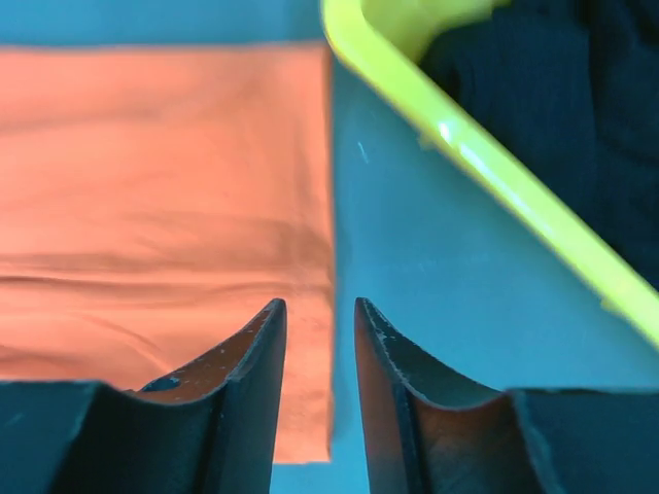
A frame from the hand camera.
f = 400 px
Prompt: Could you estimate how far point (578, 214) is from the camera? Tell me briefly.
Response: The depth of point (578, 214) is 16.3 cm.

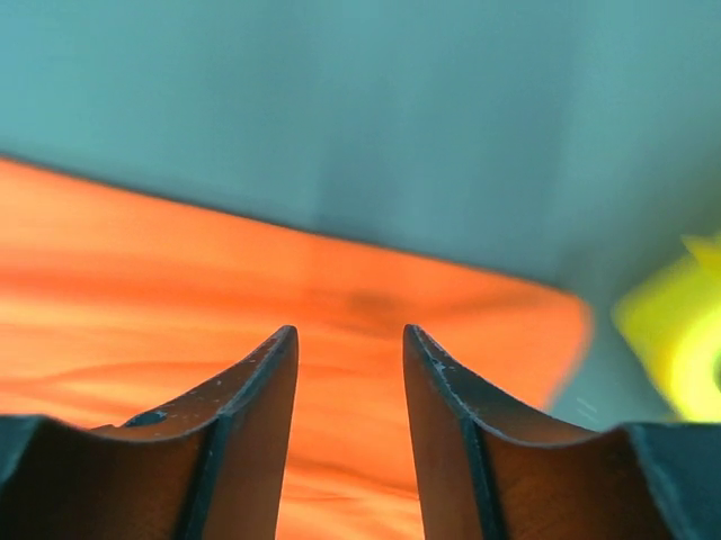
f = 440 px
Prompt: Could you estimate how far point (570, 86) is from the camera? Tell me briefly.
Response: The depth of point (570, 86) is 17.2 cm.

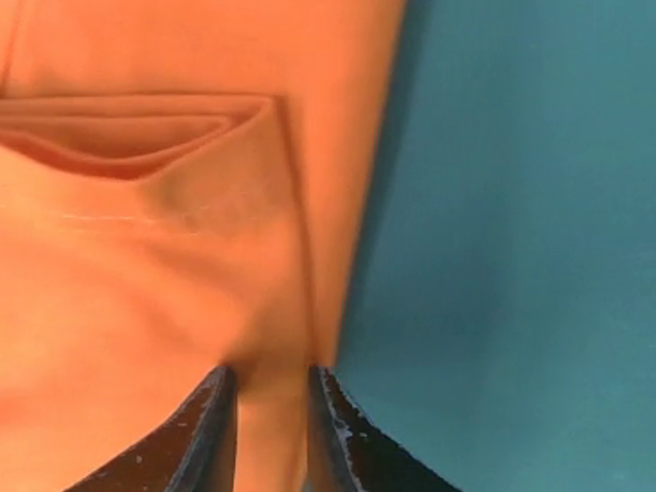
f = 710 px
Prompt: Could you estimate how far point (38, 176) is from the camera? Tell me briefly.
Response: The depth of point (38, 176) is 12.8 cm.

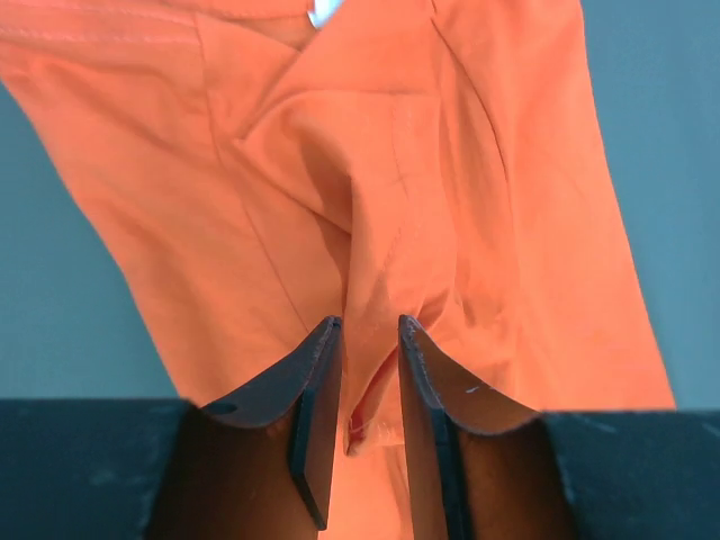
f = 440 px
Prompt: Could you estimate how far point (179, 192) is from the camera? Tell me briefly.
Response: The depth of point (179, 192) is 16.6 cm.

